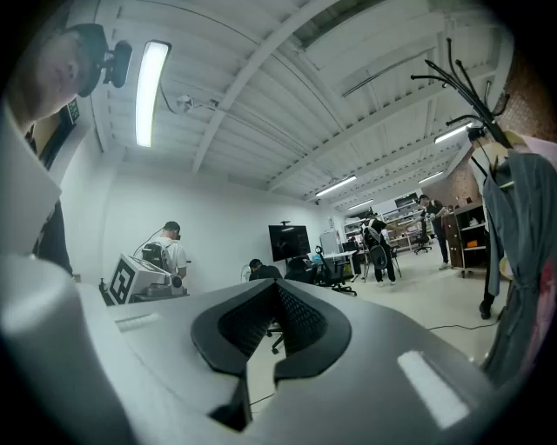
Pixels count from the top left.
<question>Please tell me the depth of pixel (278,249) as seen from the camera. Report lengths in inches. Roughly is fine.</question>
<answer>I'd estimate 98 in.</answer>
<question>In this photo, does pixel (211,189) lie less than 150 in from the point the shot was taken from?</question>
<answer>yep</answer>
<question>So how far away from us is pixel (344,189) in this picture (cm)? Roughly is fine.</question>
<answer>Close to 431 cm.</answer>
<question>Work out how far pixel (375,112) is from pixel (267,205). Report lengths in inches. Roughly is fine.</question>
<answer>Roughly 113 in in a straight line.</answer>
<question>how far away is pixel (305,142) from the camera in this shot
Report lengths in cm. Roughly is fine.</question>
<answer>Close to 216 cm.</answer>
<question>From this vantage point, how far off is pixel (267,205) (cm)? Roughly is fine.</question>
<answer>Close to 320 cm.</answer>
